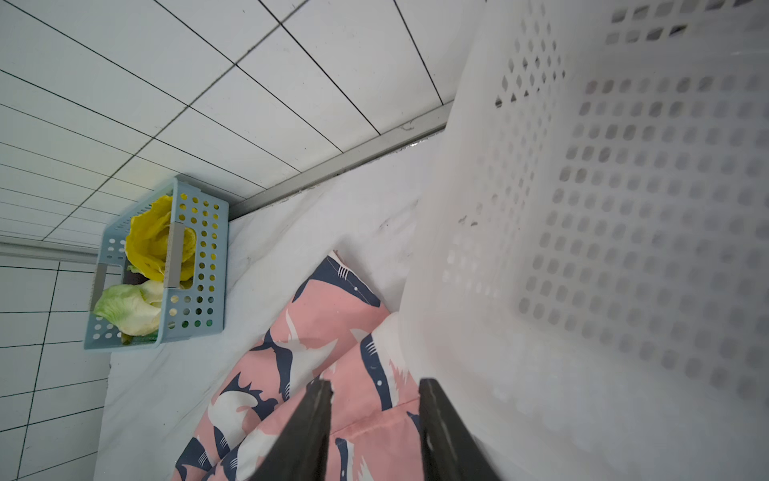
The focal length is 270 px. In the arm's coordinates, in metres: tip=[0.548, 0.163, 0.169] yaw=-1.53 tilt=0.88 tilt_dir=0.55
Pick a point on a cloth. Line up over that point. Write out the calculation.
Cloth: at (329, 338)
Going straight down, the gripper lands at: (471, 355)
Offset right in the picture ≈ -0.149 m
Offset up in the picture ≈ 0.007 m
Picture right, in the arm's axes = (cos(yaw), sin(yaw)) = (cos(-1.53), sin(-1.53)) = (0.041, -0.999)
Picture up, in the arm's axes = (-sin(yaw), cos(yaw)) = (0.999, 0.041)
Move = offset right × picture right + offset up × picture up = -0.149 × (0.041, -0.999) + 0.007 × (0.999, 0.041) = (0.001, 0.149) m
New position = tip + move = (0.548, 0.163) + (0.001, 0.149) = (0.549, 0.312) m
Distance to move = √(0.001² + 0.149²) = 0.149 m
Lined up to begin with (within 0.02 m)? 0.149 ≥ 0.02, so no
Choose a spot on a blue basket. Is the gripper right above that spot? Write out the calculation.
Blue basket: at (193, 308)
Going straight down, the gripper lands at: (471, 355)
Offset right in the picture ≈ -0.339 m
Offset up in the picture ≈ 0.038 m
Picture right, in the arm's axes = (cos(yaw), sin(yaw)) = (cos(-1.53), sin(-1.53)) = (0.041, -0.999)
Picture up, in the arm's axes = (-sin(yaw), cos(yaw)) = (0.999, 0.041)
Move = offset right × picture right + offset up × picture up = -0.339 × (0.041, -0.999) + 0.038 × (0.999, 0.041) = (0.024, 0.340) m
New position = tip + move = (0.548, 0.163) + (0.024, 0.340) = (0.572, 0.503) m
Distance to move = √(0.024² + 0.340²) = 0.341 m
Lined up (within 0.02 m)? 0.341 ≥ 0.02, so no
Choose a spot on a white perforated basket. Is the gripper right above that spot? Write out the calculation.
White perforated basket: at (586, 304)
Going straight down, the gripper lands at: (471, 355)
Offset right in the picture ≈ 0.079 m
Offset up in the picture ≈ 0.035 m
Picture right, in the arm's axes = (cos(yaw), sin(yaw)) = (cos(-1.53), sin(-1.53)) = (0.041, -0.999)
Picture up, in the arm's axes = (-sin(yaw), cos(yaw)) = (0.999, 0.041)
Move = offset right × picture right + offset up × picture up = 0.079 × (0.041, -0.999) + 0.035 × (0.999, 0.041) = (0.038, -0.077) m
New position = tip + move = (0.548, 0.163) + (0.038, -0.077) = (0.586, 0.086) m
Distance to move = √(0.038² + (-0.077)²) = 0.086 m
Lined up (within 0.02 m)? 0.086 ≥ 0.02, so no
